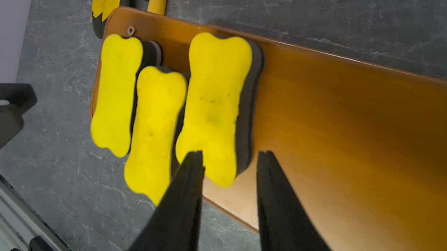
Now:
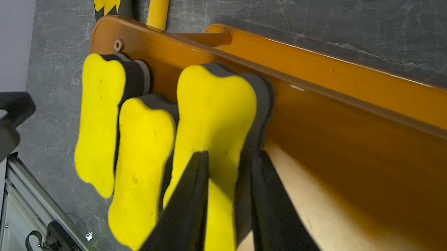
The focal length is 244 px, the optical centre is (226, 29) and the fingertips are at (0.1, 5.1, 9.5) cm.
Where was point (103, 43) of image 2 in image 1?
[116, 30]
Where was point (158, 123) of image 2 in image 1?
[172, 82]
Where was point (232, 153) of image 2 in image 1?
[234, 94]
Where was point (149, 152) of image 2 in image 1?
[164, 107]
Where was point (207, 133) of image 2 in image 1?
[213, 83]
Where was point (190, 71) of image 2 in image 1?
[199, 37]
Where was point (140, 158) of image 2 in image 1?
[156, 114]
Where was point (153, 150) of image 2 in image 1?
[167, 104]
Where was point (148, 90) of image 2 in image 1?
[160, 63]
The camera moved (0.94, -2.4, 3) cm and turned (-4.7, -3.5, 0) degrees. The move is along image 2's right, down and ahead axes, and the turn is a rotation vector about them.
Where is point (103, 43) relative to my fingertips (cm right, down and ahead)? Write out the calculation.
Match in image 1: (116, 30)
Lens distortion: small
Without the rotation = (116, 30) rotated by (4.7, 3.5, 0) degrees = (133, 10)
Disparity in y = 10 - 43 = -33 px
Pixels from centre = 10 - 29 = -19 px
Depth = (focal length · move down - pixels from centre · move ahead) / disparity = (244 · (-2.4) - (-19) · 3) / (-33) = (-585.6 - (-57)) / (-33) = -528.6 / (-33) = 16.0 cm
Right of the camera = (x - centre x) · depth / focal length = (103 - 226) · 16.0 / 244 = -8.1 cm
Down from the camera = (y - centre y) · depth / focal length = (43 - 29) · 16.0 / 244 = 0.9 cm
From the fingertips = (right, down, depth) - fingertips = (-8.1, 0.9, 16.0) - (0.1, 5.1, 9.5) = (-8.2, -4.2, 6.5) cm
Between the fingers? no
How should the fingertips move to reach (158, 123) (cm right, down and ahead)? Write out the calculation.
Match in image 1: (172, 82)
Lens distortion: small
Without the rotation = (172, 82) rotated by (4.7, 3.5, 0) degrees = (188, 61)
Disparity in y = 61 - 123 = -62 px
Pixels from centre = 61 - 29 = 32 px
Depth = (focal length · move down - pixels from centre · move ahead) / disparity = (244 · (-2.4) - 32 · 3) / (-62) = (-585.6 - 96) / (-62) = -681.6 / (-62) = 11.0 cm
Right of the camera ≈ -3.1 cm
Down from the camera ≈ 4.0 cm
From the fingertips = (right, down, depth) - fingertips = (-3.1, 4.0, 11.0) - (0.1, 5.1, 9.5) = (-3.2, -1.1, 1.5) cm
Between the fingers? no
